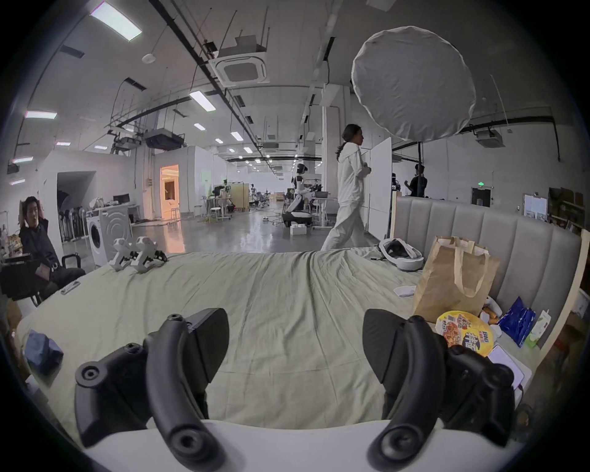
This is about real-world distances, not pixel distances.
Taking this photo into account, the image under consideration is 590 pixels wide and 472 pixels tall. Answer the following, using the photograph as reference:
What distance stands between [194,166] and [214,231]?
360.1 centimetres

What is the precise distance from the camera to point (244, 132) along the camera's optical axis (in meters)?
6.482

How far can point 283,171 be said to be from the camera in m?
6.976

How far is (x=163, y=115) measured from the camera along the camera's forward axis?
4.307 m

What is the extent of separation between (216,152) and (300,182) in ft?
17.759

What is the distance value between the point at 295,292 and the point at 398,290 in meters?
0.385

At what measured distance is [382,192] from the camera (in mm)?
2667

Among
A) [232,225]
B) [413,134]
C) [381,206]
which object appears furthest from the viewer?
[232,225]

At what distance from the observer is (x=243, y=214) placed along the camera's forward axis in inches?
245.60

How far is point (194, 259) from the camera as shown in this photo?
0.881 meters

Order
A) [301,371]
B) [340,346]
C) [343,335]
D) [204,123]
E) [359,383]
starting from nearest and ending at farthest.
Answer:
[359,383] < [301,371] < [340,346] < [343,335] < [204,123]

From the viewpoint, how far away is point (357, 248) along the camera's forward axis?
108.2cm

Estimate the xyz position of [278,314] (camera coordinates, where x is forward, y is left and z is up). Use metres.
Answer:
(0.480, 0.049, -0.230)

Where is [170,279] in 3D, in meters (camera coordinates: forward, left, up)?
(0.630, 0.551, -0.191)

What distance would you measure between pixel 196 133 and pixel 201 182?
2.213 metres

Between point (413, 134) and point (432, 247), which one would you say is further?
point (413, 134)

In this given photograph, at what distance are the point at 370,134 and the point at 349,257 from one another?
7.021 metres

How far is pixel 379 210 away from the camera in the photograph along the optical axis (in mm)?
2786

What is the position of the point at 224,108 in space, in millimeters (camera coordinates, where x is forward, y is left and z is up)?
(4944, 2572, 4706)

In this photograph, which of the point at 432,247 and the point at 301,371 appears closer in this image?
the point at 301,371

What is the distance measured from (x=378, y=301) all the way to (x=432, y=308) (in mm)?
188

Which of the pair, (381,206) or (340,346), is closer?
(340,346)

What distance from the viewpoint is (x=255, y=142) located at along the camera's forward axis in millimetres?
6966
